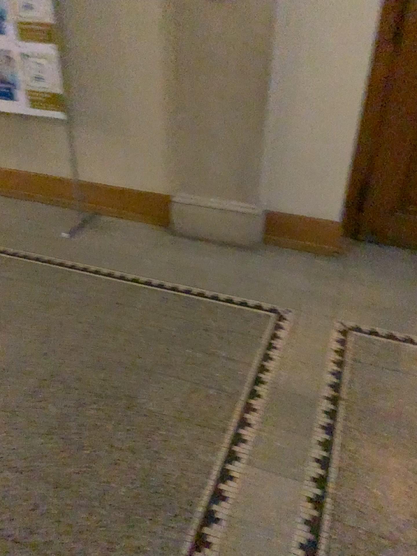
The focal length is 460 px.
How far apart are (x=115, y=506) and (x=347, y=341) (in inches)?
51.2

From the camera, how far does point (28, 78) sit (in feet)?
9.46

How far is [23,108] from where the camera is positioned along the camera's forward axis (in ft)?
9.83

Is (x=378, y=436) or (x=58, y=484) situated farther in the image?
(x=378, y=436)

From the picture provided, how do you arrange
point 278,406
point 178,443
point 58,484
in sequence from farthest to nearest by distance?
point 278,406, point 178,443, point 58,484

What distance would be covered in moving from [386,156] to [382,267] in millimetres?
694

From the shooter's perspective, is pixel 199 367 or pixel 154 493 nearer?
pixel 154 493

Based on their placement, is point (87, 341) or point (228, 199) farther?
point (228, 199)

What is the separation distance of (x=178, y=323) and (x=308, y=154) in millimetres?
1315

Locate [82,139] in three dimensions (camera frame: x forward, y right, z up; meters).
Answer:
(3.27, -0.89, 0.95)

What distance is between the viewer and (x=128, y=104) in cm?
303

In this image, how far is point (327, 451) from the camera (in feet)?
5.50

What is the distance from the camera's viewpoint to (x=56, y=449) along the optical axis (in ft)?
5.42

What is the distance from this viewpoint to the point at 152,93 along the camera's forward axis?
2.93 meters

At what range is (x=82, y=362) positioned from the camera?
2.05 meters

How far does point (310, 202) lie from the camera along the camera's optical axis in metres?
2.91

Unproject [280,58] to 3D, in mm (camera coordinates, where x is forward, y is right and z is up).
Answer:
(2539, 400, 1178)

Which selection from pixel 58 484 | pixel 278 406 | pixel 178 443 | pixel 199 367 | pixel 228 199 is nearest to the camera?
pixel 58 484

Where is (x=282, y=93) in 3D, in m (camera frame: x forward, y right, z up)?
(2.64, 0.43, 1.03)

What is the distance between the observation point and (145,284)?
264 centimetres

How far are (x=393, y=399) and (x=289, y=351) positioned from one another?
0.48m

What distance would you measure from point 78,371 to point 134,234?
1.38m

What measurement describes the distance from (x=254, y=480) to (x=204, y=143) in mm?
1987
